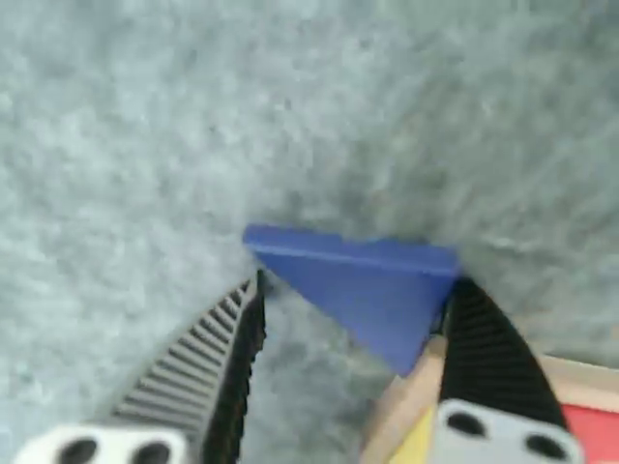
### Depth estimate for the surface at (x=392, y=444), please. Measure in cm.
Around 14.2cm.

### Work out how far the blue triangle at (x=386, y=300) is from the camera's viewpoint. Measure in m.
Depth: 0.110m.

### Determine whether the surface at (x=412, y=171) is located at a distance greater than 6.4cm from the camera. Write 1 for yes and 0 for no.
1

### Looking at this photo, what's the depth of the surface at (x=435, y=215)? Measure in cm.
10.0cm or so.

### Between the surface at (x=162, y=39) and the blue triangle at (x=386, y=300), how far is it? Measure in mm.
76mm

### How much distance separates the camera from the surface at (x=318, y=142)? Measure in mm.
Somewhere near 91mm.

